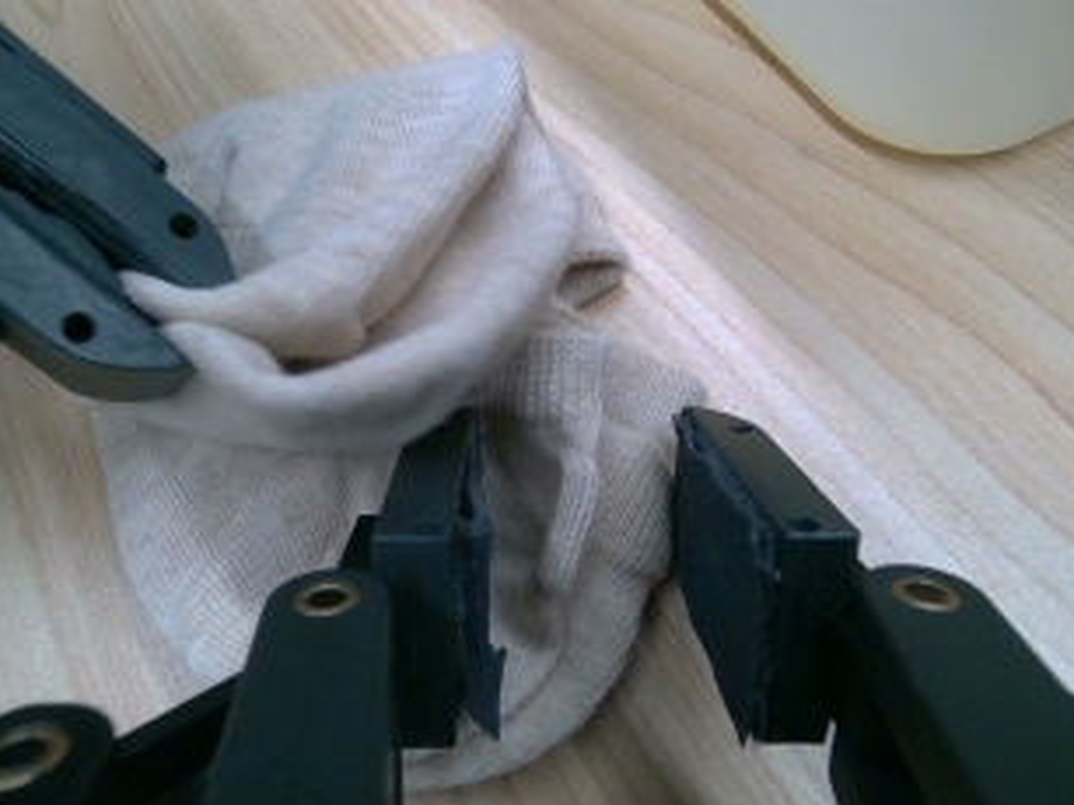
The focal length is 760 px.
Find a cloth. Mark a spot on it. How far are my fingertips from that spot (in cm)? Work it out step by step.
Where the fingertips would meet: pixel (573, 464), depth ≈ 11.2 cm
Cloth: pixel (397, 201), depth ≈ 8.9 cm
Forward = object depth - fingertip depth = 8.9 - 11.2 = -2.3 cm
Right of the fingertips ≈ -2.2 cm
Down from the fingertips ≈ -3.2 cm
Distance = √(forward² + right² + down²) = √((-2.3)² + (-2.2)² + (-3.2)²) = 4.5 cm
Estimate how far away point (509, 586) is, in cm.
9.1
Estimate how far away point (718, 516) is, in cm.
7.6
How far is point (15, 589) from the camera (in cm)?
11.5
